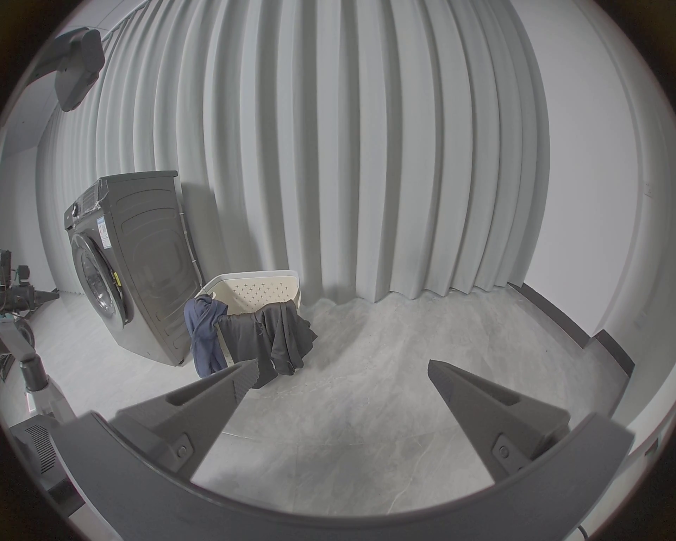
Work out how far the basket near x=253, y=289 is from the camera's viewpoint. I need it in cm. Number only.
75.3
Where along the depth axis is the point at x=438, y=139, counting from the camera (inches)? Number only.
27.9
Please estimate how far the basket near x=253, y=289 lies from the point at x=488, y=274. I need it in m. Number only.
1.472
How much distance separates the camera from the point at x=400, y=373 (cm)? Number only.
65.9
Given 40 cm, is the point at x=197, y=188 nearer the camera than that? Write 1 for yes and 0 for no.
0
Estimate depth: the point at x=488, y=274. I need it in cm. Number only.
107.8
